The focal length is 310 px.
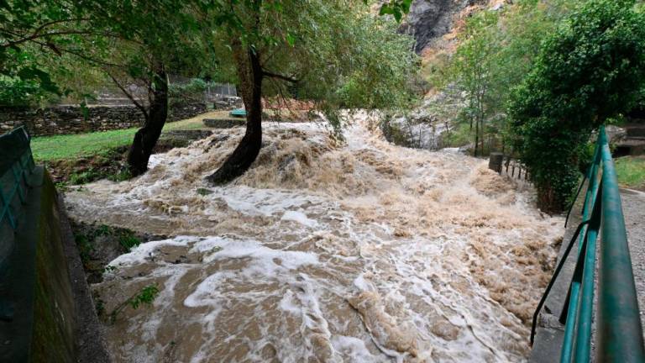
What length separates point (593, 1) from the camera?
574 cm

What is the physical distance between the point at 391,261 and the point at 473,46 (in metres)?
9.08

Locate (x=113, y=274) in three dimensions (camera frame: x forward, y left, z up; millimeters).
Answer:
(4422, 3017, -1341)

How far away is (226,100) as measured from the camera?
66.4ft

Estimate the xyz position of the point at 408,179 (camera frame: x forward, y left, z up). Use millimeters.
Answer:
(10078, -2836, 69)

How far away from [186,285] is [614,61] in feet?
26.8

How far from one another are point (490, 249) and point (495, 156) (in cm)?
481

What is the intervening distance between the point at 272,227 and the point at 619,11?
7.58 metres

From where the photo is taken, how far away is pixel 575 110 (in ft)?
19.7

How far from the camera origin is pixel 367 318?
12.6ft

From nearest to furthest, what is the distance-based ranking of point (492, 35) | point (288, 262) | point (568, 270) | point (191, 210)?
point (568, 270) → point (288, 262) → point (191, 210) → point (492, 35)

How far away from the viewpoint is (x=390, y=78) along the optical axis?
773 cm

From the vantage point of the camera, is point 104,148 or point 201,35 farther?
point 104,148

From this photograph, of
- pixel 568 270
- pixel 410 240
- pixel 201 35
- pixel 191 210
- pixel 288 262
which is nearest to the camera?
pixel 568 270

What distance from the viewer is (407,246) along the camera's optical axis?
5.77 m

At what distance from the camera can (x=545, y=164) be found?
6.67 metres

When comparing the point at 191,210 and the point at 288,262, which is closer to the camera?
the point at 288,262

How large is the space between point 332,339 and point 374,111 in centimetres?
723

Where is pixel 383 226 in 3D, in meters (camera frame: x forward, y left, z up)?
(6.65, -1.32, -0.98)

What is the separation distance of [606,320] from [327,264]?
4.61 meters

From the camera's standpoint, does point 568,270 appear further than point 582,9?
No

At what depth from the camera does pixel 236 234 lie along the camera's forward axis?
6039 millimetres

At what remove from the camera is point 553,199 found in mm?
6734
